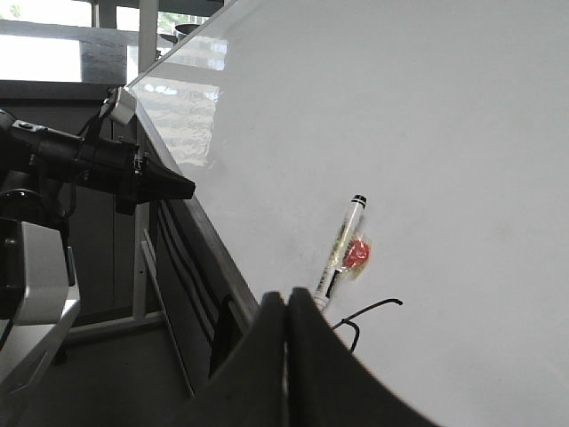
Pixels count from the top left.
Tell me the distance from the viewpoint to point [264, 150]. Report lengths in metres. Tell me briefly.
Around 0.599 m.

Tell me the distance from the viewpoint to point [494, 333]. Report lengths in metres. Tell me briefly.
Around 0.337 m.

Tell me the distance from the viewpoint to point [339, 51]. Report lengths in metres. Tell me briefly.
Around 0.622 m.

Tell me the distance from the viewpoint to point [311, 70]. Report lengths in metres. Tell me briefly.
Around 0.634 m.

Tell me the distance from the viewpoint to point [153, 152]. Report lengths in metres. Tell me briefly.
Around 0.773 m.

